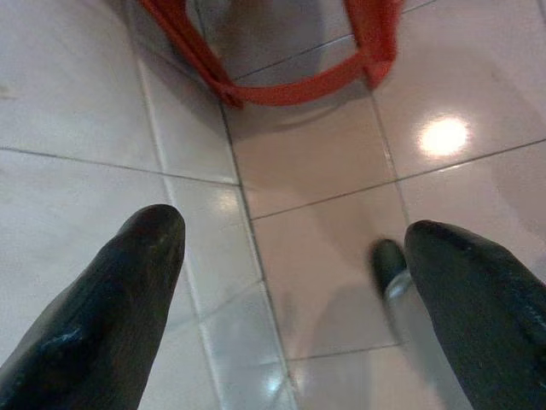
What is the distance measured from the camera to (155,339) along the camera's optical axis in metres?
0.081

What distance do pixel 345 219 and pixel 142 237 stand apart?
0.596 m

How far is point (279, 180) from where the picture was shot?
2.202ft

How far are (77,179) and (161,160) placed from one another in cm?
14.6

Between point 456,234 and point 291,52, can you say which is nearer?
point 456,234

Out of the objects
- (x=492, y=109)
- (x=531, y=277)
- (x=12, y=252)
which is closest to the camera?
(x=531, y=277)

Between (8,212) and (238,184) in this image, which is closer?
(8,212)

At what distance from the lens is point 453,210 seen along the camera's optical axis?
597 mm

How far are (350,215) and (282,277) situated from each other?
7.05 inches

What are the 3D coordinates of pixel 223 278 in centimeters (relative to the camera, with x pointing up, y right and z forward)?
(-11.7, -8.4, 54.1)

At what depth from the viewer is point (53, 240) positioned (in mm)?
253

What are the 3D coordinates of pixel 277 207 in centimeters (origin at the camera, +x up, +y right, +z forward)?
(-0.9, 0.2, 68.1)

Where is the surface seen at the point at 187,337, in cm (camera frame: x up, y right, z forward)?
(-15.7, -10.4, 40.2)

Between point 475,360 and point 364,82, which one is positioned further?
point 364,82

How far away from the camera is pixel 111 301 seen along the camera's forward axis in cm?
6.1

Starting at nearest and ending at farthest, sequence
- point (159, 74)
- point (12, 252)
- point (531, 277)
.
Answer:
point (531, 277) < point (12, 252) < point (159, 74)

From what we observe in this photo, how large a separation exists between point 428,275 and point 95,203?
0.951ft

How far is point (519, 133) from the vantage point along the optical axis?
1.861 feet

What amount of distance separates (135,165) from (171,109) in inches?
5.53

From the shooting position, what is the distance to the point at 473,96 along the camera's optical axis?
585 mm

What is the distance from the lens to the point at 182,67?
0.547 metres

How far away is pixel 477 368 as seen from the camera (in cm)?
7.1

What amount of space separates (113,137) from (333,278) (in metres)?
0.463
